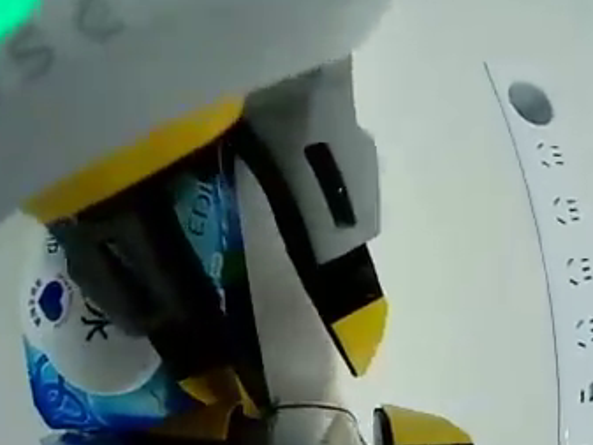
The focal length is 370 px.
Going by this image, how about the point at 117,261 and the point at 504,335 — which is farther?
the point at 504,335

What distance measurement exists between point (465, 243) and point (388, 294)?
0.187ft

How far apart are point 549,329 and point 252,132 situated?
215mm

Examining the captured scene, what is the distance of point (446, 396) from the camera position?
0.177m

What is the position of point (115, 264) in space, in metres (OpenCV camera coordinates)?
(-0.049, 0.011, 0.092)

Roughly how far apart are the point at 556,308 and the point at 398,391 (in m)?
0.117

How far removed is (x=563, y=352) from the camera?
181mm

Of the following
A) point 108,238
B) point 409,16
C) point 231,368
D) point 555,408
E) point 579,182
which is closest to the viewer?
point 108,238

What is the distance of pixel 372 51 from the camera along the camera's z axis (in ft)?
0.797

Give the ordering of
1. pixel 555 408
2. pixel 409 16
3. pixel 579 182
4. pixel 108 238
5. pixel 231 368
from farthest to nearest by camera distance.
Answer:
pixel 409 16 > pixel 579 182 > pixel 555 408 > pixel 231 368 > pixel 108 238

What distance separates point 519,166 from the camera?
0.713 feet

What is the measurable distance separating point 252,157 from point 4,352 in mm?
231

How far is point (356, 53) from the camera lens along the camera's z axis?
0.241 metres

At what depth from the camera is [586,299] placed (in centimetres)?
19.0

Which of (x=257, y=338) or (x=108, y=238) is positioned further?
(x=257, y=338)

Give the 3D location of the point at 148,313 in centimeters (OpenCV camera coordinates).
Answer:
(-4.4, 2.7, 10.1)

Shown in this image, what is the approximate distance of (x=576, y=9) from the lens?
0.911 ft

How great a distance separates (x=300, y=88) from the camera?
8.1 centimetres

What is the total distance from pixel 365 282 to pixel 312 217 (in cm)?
3.2

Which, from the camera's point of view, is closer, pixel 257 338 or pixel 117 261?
pixel 117 261

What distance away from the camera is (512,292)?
0.193 m

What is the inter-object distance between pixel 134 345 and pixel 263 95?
3.94 inches

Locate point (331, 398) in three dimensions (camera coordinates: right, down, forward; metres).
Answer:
(0.018, 0.092, 0.179)
